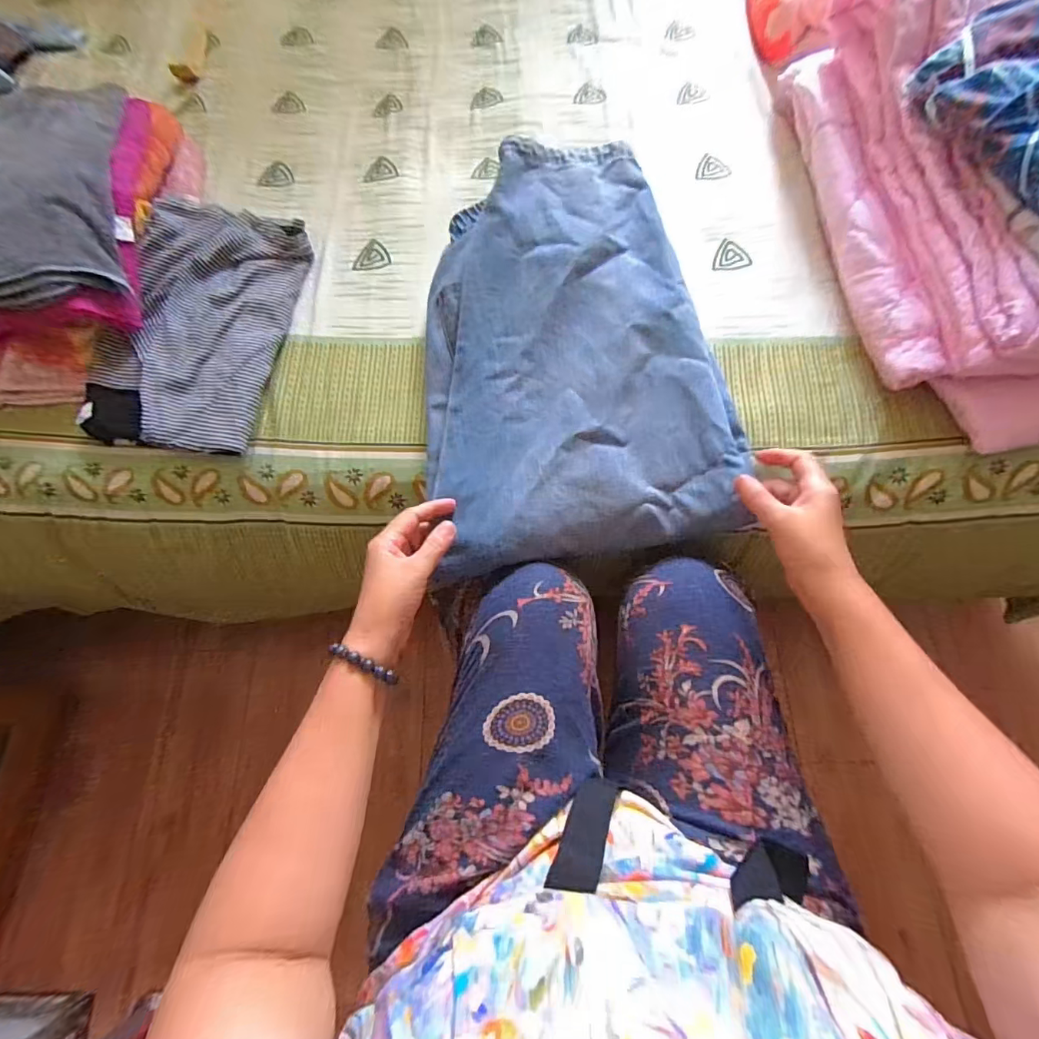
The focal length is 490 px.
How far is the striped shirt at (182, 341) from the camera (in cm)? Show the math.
Opposite edges: (237, 212), (155, 448)
Actual size ≈ 28.5 cm
Size in the image = √((237 − 155)² + (448 − 212)²) = 250 px
Distance = focal length × actual size ÷ size in the image = 490 × 28.5 ÷ 250 = 55.9 cm
